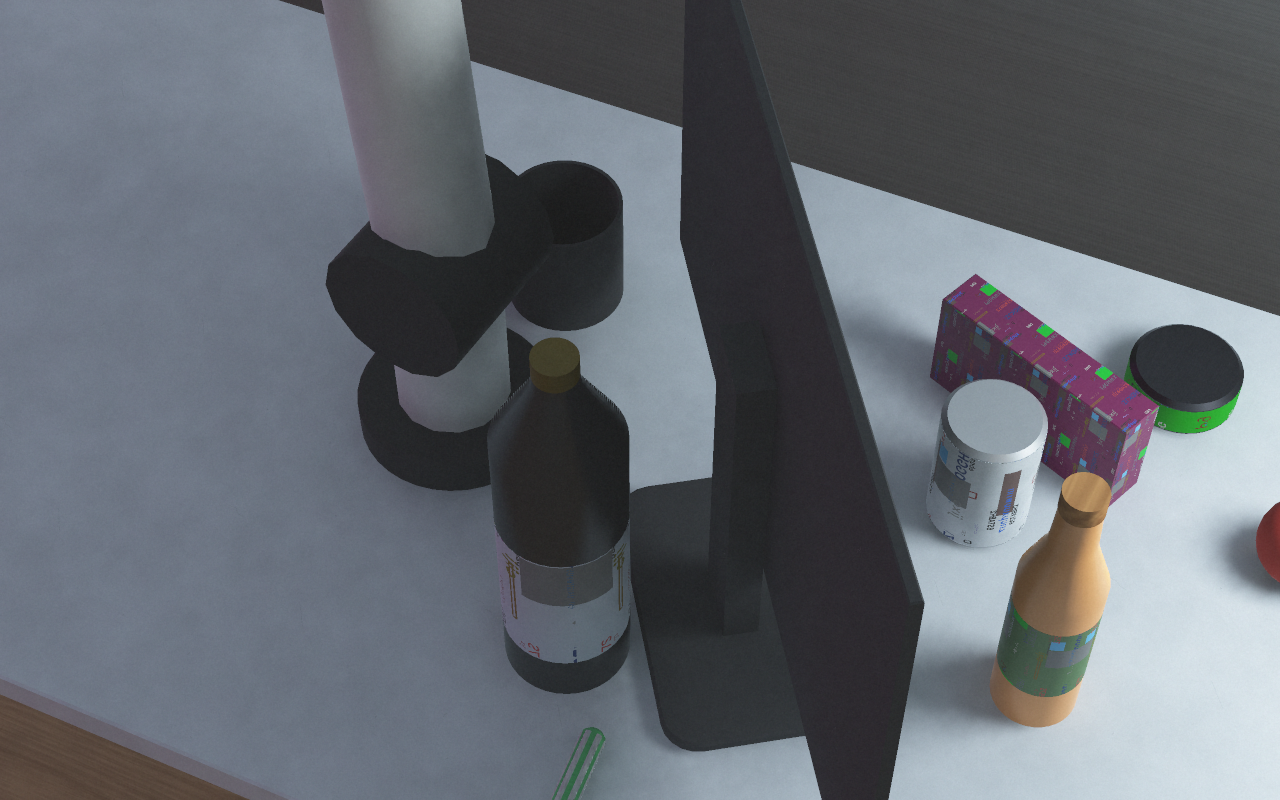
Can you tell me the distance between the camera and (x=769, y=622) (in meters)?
1.547

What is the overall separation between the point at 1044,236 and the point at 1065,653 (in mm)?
727

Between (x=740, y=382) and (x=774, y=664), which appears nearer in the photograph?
(x=740, y=382)

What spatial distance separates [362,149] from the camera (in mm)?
1418

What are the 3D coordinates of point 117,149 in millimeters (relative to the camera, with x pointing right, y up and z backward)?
(-436, 209, -1848)

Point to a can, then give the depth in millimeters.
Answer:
[1186,376], 1652 millimeters

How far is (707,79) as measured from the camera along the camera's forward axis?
1444 millimetres

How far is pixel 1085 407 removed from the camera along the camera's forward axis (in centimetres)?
156.5

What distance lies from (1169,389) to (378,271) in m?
0.598

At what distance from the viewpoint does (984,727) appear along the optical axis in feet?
4.942

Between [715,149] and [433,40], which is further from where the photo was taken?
[715,149]

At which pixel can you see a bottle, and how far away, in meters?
(562, 524), 1.364 meters

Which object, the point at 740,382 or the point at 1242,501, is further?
the point at 1242,501

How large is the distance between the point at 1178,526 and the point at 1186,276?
0.489 metres

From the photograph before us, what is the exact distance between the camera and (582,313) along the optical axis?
1712mm

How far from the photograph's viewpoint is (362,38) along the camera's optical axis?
1332 mm

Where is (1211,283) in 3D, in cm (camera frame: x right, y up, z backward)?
(52.4, 10.7, -203.2)

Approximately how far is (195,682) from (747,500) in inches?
16.25

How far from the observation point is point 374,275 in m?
1.478
